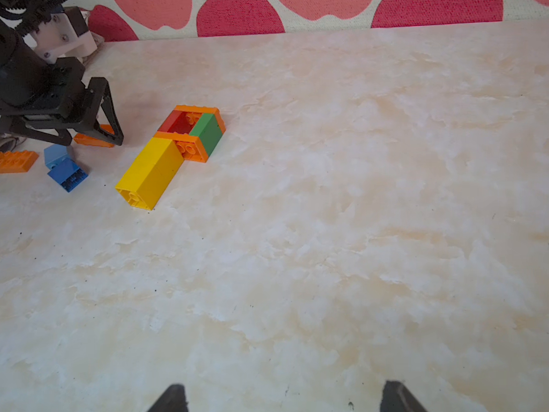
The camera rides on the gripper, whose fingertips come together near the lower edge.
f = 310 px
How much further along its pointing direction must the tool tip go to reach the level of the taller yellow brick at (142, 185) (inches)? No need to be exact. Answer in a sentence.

The axial distance from the jaws to the taller yellow brick at (142, 185) is 10 inches.

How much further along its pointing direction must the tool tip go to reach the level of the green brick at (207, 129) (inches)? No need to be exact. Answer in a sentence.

The axial distance from the jaws to the green brick at (207, 129) is 13 inches.

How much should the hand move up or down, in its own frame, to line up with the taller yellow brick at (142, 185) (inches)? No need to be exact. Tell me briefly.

Shift 1 inch down.

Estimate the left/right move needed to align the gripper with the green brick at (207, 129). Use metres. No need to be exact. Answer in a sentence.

The left/right gap between the gripper fingers and the green brick at (207, 129) measures 0.09 metres left.

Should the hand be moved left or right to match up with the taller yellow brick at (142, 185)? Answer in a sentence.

With respect to the fingers, the taller yellow brick at (142, 185) is located on the left.

